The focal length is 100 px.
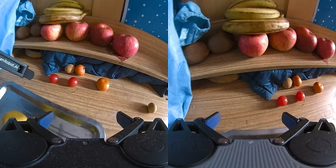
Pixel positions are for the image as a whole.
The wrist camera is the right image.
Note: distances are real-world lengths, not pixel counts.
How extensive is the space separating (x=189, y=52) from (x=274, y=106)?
23.2 cm

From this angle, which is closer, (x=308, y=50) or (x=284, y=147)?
(x=284, y=147)

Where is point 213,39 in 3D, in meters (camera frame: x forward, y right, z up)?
(0.182, -0.085, 0.099)

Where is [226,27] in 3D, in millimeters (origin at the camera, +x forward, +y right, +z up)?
(162, -50, 113)

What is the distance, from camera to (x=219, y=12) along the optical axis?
17.5cm

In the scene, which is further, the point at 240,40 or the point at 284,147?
the point at 240,40

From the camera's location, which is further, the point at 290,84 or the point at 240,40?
the point at 290,84

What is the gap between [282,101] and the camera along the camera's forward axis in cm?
20.6

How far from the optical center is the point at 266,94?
223 millimetres

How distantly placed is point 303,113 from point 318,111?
5.2 centimetres

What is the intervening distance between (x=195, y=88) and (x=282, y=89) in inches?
9.61

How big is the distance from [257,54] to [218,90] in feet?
0.449

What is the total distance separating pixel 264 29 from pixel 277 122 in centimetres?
19.2

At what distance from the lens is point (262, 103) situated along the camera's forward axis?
0.729ft

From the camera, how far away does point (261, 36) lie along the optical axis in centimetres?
16.7

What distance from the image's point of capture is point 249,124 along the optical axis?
0.197 m

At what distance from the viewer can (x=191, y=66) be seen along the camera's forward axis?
7.75 inches

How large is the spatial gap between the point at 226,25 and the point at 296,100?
240 millimetres

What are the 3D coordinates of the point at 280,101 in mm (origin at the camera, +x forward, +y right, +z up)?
(208, 65, -39)

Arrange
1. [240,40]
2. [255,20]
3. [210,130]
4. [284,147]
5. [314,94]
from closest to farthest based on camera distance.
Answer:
1. [284,147]
2. [210,130]
3. [255,20]
4. [240,40]
5. [314,94]

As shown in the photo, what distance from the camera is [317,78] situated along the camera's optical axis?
26.4cm

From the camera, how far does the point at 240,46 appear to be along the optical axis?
176 mm

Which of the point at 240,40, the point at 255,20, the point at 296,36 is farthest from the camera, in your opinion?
the point at 296,36
